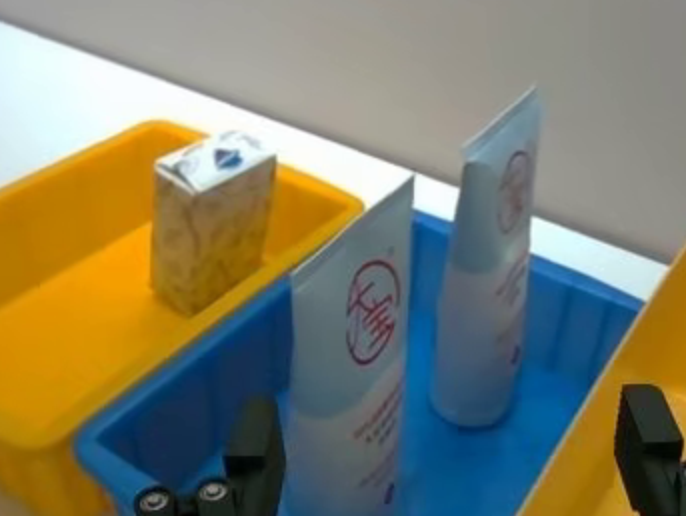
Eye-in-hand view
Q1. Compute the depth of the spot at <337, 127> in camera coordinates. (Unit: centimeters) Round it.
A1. 68 cm.

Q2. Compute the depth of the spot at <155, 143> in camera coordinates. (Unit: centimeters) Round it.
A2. 53 cm.

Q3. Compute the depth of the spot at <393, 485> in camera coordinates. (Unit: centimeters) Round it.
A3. 32 cm.

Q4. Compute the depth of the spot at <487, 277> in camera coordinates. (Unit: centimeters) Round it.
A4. 34 cm.

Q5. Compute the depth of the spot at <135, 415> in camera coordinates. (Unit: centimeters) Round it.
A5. 32 cm.

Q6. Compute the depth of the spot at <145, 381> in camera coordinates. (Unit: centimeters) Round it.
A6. 33 cm.

